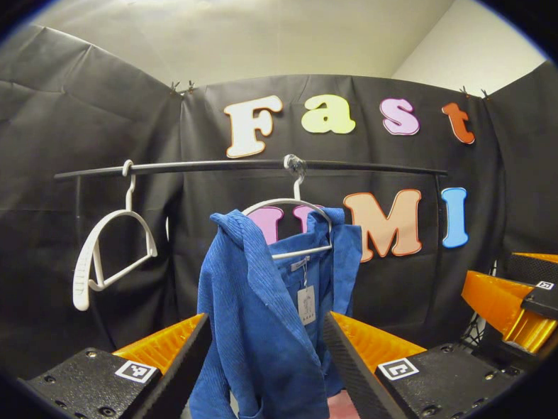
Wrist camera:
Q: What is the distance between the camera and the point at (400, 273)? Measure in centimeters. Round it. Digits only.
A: 79
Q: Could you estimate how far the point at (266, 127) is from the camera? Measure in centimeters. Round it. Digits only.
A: 94
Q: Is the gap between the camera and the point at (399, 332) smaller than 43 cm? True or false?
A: False
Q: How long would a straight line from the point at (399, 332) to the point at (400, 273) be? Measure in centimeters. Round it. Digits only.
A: 30
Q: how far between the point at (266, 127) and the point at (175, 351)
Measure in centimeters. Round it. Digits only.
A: 99
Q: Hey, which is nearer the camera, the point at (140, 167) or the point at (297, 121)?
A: point at (140, 167)
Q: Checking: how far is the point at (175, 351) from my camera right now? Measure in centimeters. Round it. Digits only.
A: 8
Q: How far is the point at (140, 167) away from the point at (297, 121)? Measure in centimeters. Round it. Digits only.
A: 75
